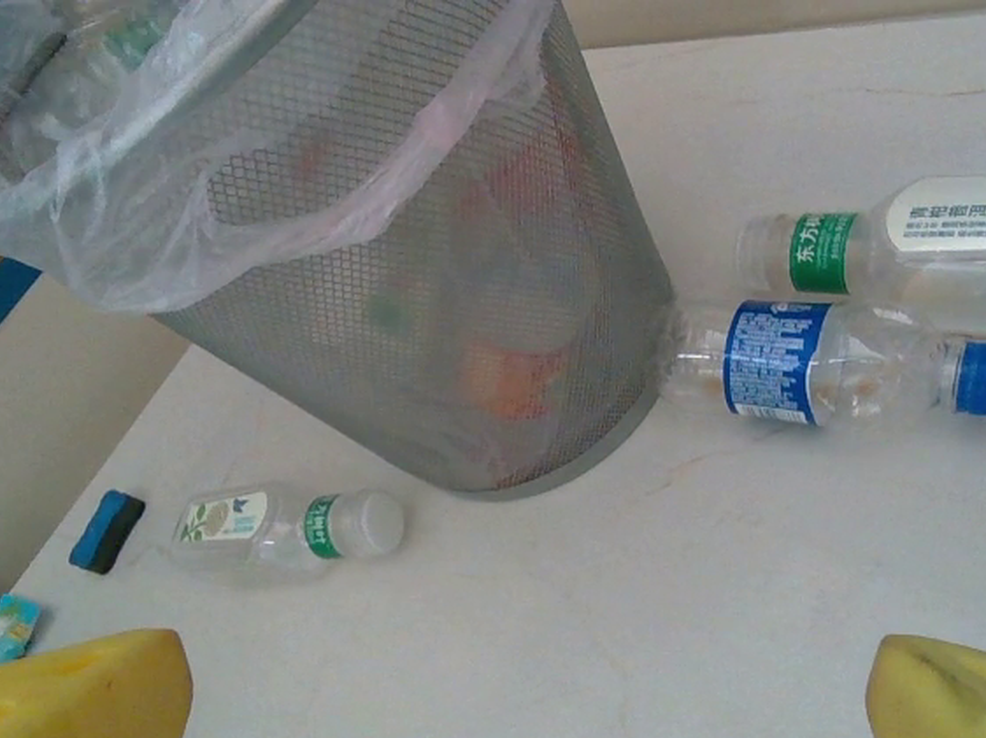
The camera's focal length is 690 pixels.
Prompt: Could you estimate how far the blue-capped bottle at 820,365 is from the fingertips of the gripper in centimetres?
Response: ~25.1 cm.

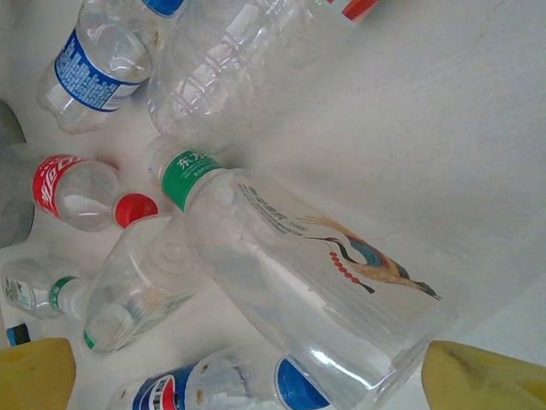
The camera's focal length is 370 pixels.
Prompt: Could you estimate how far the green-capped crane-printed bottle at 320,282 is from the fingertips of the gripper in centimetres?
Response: ~7.0 cm.

